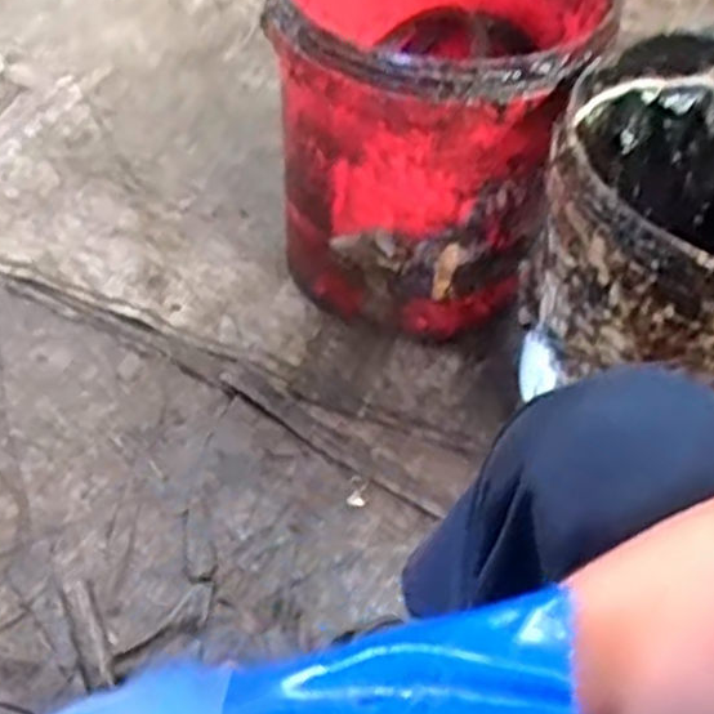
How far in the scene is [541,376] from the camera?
89.6 cm

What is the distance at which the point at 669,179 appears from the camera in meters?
0.951

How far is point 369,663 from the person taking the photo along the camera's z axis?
1.066ft

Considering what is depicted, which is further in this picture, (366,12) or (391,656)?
(366,12)

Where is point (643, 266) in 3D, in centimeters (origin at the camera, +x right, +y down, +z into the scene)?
(19.6, -6.2, 70.2)

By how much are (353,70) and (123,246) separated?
38.3cm

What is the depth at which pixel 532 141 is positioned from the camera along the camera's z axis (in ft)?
2.845

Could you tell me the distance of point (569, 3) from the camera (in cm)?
101.4

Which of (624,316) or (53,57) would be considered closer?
(624,316)

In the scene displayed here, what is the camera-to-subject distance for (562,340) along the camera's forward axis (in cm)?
82.6

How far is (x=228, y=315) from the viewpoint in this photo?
1.038 m

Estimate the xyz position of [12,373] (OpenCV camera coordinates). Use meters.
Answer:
(-0.339, 0.016, 0.989)

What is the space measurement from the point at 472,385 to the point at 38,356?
0.433m

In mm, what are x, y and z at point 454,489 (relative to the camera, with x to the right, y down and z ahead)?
(89, 121, 930)

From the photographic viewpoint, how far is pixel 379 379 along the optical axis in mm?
1003

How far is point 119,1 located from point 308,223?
0.573m

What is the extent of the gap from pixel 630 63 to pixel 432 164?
0.196 meters

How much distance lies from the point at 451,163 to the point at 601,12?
0.788 ft

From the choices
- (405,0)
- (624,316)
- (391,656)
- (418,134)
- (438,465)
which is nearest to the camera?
(391,656)

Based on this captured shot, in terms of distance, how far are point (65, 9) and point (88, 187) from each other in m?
0.407

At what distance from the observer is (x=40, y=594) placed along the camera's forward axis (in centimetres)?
83.2

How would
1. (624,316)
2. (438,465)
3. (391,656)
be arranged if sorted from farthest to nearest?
1. (438,465)
2. (624,316)
3. (391,656)

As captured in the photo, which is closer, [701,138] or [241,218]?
[701,138]
